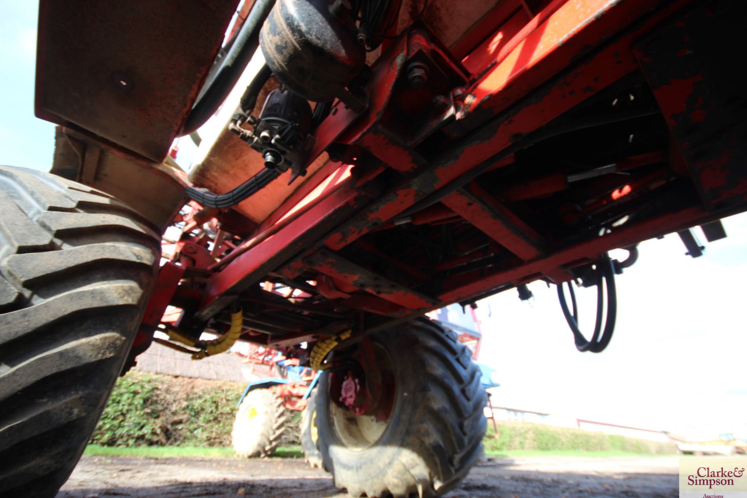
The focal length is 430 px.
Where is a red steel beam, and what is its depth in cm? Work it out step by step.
Position in the image: (575, 253)
Edge pixels: (439, 298), (719, 217)
Size in pixels = sqrt((719 - 439)^2 + (298 - 217)^2) = 291 px
Actual size ≈ 102.4 cm
Depth = focal length * actual size / size in pixels = 430 * 102.4 / 291 = 151.3 cm
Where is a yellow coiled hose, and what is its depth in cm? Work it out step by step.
Position in the image: (214, 342)
Edge pixels: (172, 340), (242, 328)
Size in pixels = sqrt((242 - 172)^2 + (340 - 328)^2) = 71 px
Actual size ≈ 33.8 cm
Depth = focal length * actual size / size in pixels = 430 * 33.8 / 71 = 204.7 cm
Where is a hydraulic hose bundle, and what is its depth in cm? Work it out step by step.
Position in the image: (612, 308)
Edge pixels: (586, 350), (605, 255)
Size in pixels = sqrt((605 - 586)^2 + (350 - 255)^2) = 97 px
Actual size ≈ 38.4 cm
Depth = focal length * actual size / size in pixels = 430 * 38.4 / 97 = 170.2 cm
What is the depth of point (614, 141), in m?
1.352
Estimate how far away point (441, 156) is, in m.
1.171
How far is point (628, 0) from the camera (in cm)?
86.8
